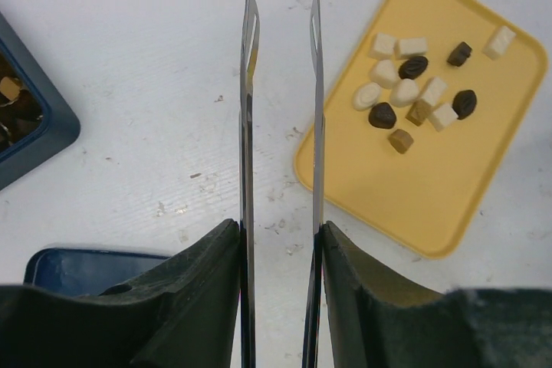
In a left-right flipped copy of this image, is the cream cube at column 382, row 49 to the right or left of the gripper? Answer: left
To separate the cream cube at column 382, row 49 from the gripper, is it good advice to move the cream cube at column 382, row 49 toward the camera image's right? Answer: yes
